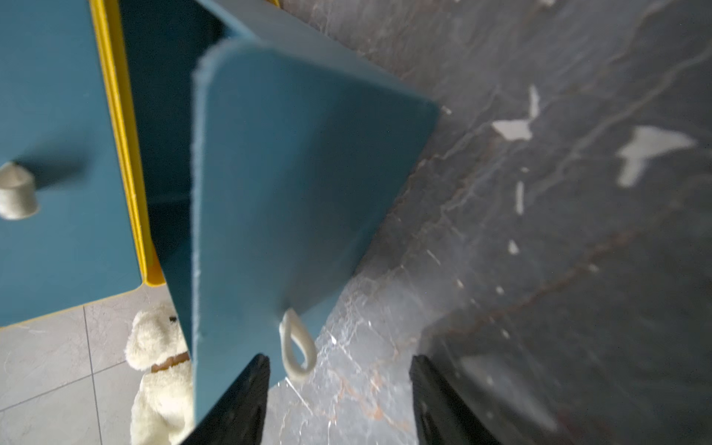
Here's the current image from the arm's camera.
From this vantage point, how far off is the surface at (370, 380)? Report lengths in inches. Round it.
Roughly 5 inches
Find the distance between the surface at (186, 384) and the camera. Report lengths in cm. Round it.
Roughly 39 centimeters
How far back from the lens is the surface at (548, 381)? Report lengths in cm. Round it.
Roughly 7 centimeters
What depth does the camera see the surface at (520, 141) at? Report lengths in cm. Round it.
Roughly 7 centimeters
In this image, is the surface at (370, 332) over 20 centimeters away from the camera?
No
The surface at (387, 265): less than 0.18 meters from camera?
Yes
